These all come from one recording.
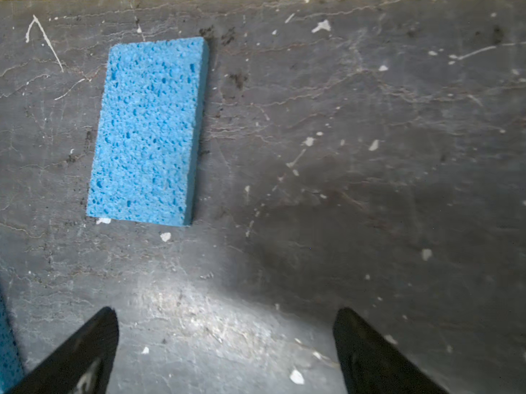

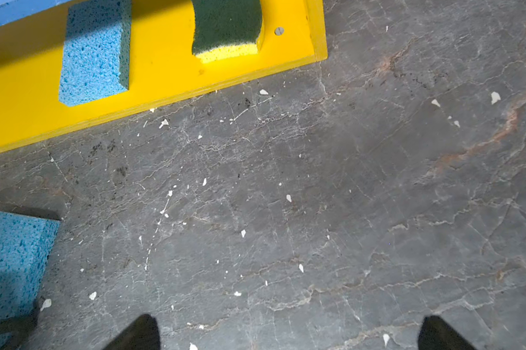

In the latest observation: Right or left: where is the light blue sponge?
Left.
